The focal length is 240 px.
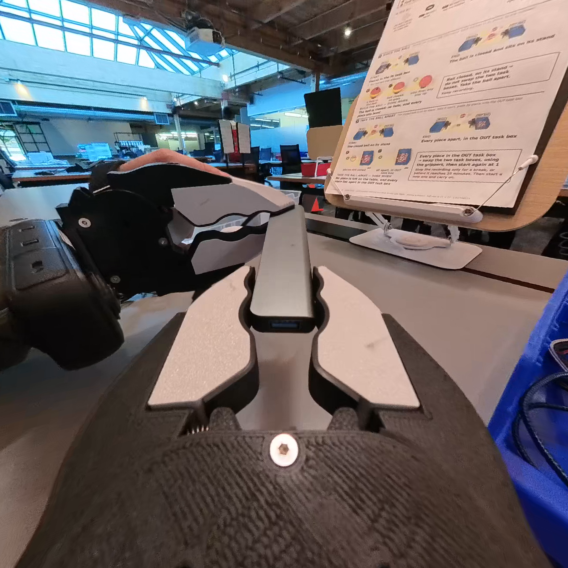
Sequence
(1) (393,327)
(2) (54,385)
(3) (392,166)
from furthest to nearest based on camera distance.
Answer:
(3) (392,166), (2) (54,385), (1) (393,327)

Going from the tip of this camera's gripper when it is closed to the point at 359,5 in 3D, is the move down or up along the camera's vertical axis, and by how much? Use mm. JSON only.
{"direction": "up", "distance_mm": 5277}

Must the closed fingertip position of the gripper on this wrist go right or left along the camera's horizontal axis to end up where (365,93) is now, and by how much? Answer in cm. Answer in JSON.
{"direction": "right", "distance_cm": 15.7}

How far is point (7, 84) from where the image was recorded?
4.963 meters

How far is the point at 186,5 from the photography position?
410.2cm

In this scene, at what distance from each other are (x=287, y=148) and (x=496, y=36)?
4.491 m

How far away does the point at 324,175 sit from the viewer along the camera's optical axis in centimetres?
210.1

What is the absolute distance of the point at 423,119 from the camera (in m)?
0.388

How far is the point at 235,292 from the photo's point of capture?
104 mm

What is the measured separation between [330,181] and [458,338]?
1.174 feet

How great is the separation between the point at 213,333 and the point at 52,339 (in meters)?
0.061

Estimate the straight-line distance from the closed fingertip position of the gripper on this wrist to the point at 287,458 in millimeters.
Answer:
103

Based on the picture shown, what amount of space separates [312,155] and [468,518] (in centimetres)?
232.8

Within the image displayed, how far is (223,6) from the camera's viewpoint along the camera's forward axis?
4349 millimetres

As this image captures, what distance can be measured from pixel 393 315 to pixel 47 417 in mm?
346

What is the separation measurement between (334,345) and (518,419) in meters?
0.182

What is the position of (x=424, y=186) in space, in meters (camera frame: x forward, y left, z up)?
(0.373, -0.220, 0.153)

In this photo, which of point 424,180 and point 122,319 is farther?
point 424,180

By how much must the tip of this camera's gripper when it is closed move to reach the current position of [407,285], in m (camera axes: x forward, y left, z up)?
(0.217, -0.188, -0.010)

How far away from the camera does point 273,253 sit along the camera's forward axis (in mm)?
135

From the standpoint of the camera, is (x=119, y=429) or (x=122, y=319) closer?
(x=119, y=429)

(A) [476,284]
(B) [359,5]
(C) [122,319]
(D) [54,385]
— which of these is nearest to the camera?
(D) [54,385]

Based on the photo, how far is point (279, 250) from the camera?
0.455ft

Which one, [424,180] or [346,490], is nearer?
[346,490]

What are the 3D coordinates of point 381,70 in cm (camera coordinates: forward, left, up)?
(44.6, -18.3, 39.9)

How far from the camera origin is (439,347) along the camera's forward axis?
246mm

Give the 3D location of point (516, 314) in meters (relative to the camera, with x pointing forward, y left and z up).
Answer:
(0.294, -0.286, -0.037)
